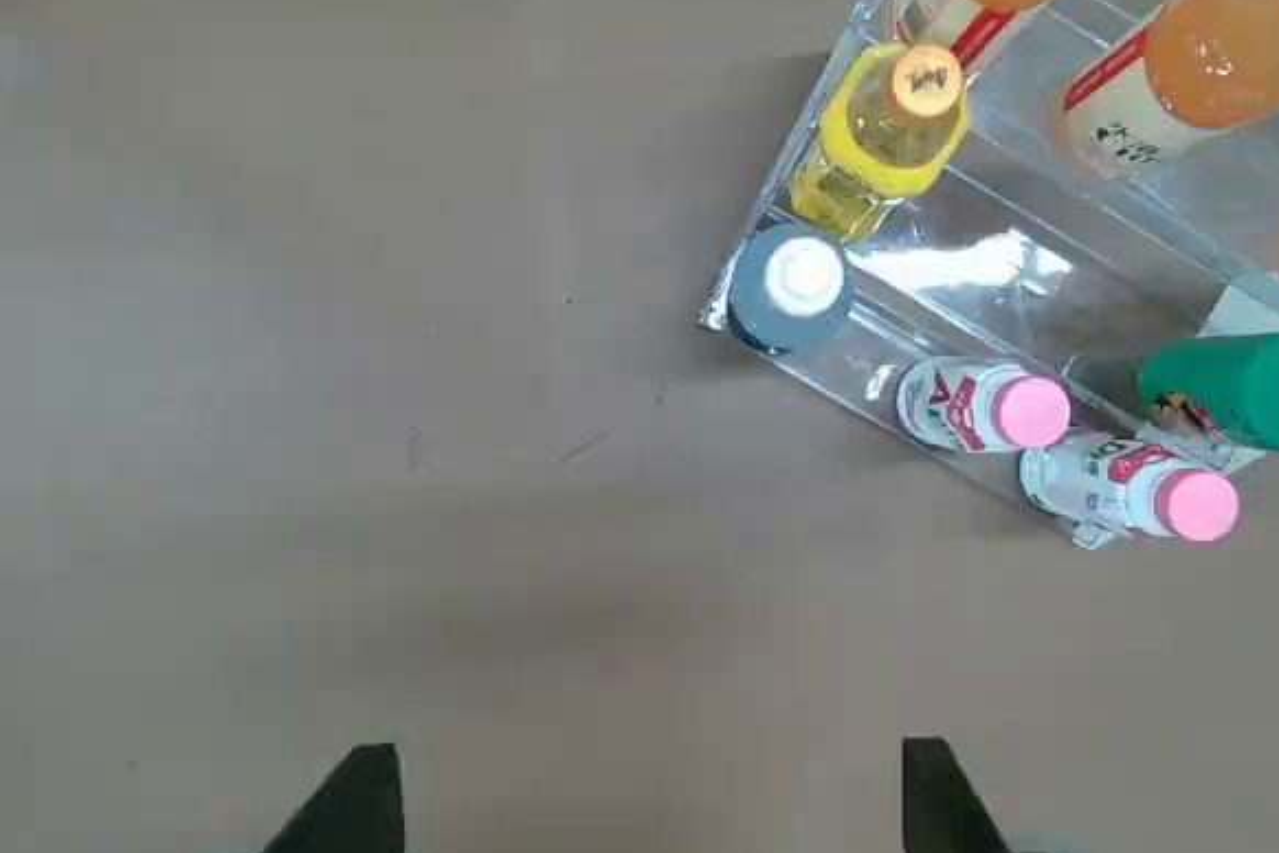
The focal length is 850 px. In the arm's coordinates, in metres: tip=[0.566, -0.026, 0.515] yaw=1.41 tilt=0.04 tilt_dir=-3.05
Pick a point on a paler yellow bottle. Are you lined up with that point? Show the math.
Paler yellow bottle: at (895, 115)
Going straight down, the gripper lands at: (704, 470)
Gap right in the picture: about 0.084 m
Gap up in the picture: about 0.176 m
Picture right, in the arm's axes = (cos(yaw), sin(yaw)) = (cos(1.41), sin(1.41)) = (0.160, 0.987)
Picture up, in the arm's axes = (-sin(yaw), cos(yaw)) = (-0.987, 0.160)
Move = gap right * picture right + gap up * picture up = 0.084 * (0.160, 0.987) + 0.176 * (-0.987, 0.160) = (-0.160, 0.111) m
Goal = tip + move = (0.566, -0.026) + (-0.160, 0.111) = (0.406, 0.085) m
Length of the move = sqrt((-0.160)^2 + 0.111^2) = 0.195 m
Lined up (within 0.02 m)? 0.195 >= 0.02, so no
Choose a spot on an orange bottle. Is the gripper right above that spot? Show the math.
Orange bottle: at (1247, 31)
Going straight down, the gripper lands at: (704, 470)
Gap right in the picture: about 0.203 m
Gap up in the picture: about 0.192 m
Picture right, in the arm's axes = (cos(yaw), sin(yaw)) = (cos(1.41), sin(1.41)) = (0.160, 0.987)
Picture up, in the arm's axes = (-sin(yaw), cos(yaw)) = (-0.987, 0.160)
Move = gap right * picture right + gap up * picture up = 0.203 * (0.160, 0.987) + 0.192 * (-0.987, 0.160) = (-0.157, 0.231) m
Goal = tip + move = (0.566, -0.026) + (-0.157, 0.231) = (0.409, 0.205) m
Length of the move = sqrt((-0.157)^2 + 0.231^2) = 0.279 m
Lined up (within 0.02 m)? 0.279 >= 0.02, so no
